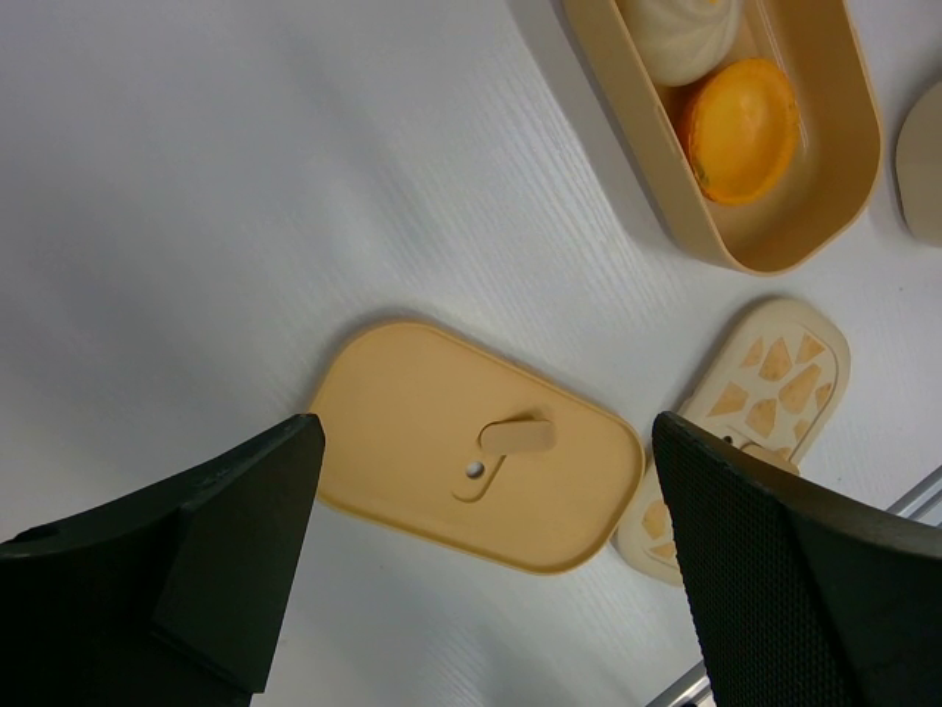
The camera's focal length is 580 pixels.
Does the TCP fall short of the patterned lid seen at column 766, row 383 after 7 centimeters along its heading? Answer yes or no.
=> yes
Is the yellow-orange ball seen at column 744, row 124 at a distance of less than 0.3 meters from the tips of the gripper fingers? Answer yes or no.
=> yes
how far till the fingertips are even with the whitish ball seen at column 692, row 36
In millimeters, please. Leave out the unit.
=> 172
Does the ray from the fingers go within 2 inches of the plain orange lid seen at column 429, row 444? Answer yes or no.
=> no
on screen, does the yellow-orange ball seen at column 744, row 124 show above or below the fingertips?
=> above
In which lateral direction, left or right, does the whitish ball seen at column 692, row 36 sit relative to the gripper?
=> right
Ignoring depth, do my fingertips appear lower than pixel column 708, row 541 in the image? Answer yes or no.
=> no
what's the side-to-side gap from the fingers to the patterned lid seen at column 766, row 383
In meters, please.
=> right 0.168
